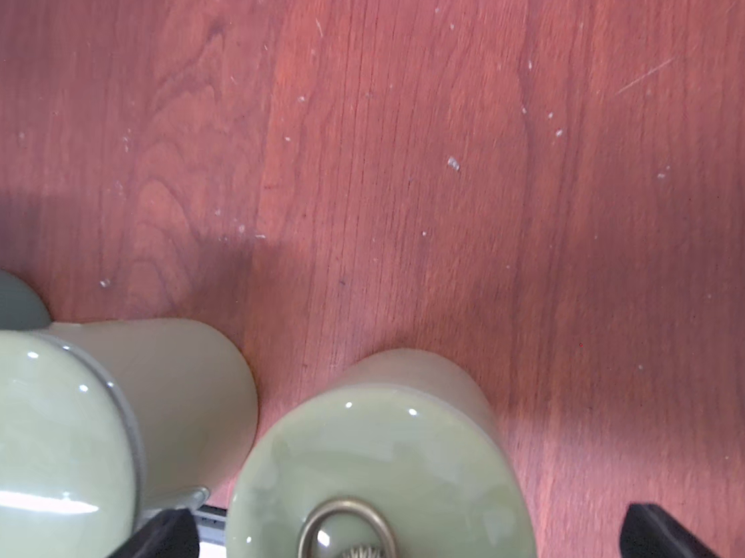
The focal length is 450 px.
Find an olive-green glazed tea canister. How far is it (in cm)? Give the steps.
Pixel: (381, 462)
Edges: (229, 518), (530, 518)
Size in the image = 530 − 229 = 301 px
Actual size ≈ 7.2 cm
Depth = focal length × actual size ÷ size in the image = 450 × 7.2 ÷ 301 = 10.8 cm
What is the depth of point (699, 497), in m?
0.182
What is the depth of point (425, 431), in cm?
10.3
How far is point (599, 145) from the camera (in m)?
0.190
